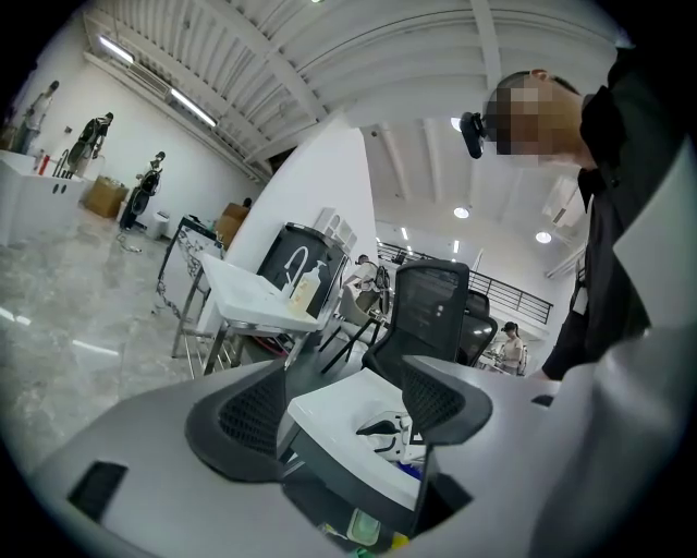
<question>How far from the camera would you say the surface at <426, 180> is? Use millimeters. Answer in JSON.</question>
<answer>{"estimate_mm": 5576}</answer>
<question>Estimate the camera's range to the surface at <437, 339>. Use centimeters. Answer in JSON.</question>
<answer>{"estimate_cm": 56.2}</answer>
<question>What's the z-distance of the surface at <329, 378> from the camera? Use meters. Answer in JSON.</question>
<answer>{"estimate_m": 1.295}</answer>
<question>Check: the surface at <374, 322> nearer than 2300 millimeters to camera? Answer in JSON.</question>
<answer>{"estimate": true}</answer>
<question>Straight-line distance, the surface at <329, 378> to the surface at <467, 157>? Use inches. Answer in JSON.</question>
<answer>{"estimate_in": 258.9}</answer>
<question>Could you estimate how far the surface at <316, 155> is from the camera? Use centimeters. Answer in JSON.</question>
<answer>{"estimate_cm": 136.5}</answer>
